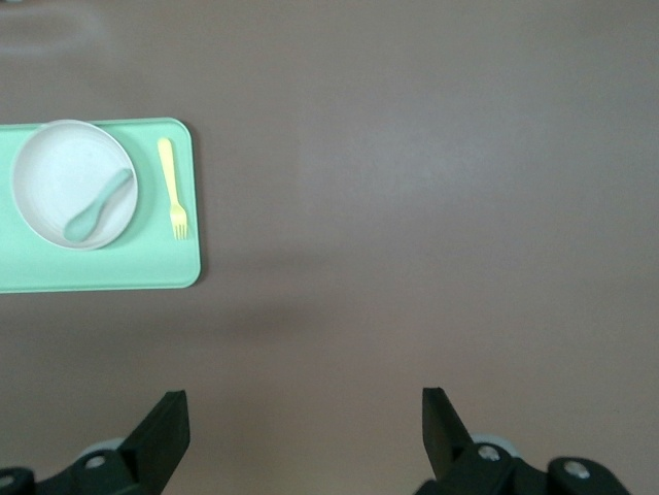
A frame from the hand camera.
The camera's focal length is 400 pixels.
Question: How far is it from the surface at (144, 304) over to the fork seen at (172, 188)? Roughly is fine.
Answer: That's roughly 199 mm.

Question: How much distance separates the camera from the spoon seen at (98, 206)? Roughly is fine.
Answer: 632 mm or so.

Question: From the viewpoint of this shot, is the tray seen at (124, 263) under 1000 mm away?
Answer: yes

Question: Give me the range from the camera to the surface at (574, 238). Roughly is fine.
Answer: Maybe 618 mm.

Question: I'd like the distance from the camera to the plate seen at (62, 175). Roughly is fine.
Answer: It's 630 mm away.

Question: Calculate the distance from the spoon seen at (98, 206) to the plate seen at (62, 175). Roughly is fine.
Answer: Best guess: 75 mm.

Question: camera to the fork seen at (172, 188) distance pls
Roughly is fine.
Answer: About 625 mm from the camera.

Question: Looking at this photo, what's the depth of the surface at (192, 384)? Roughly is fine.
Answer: Depth: 670 mm.

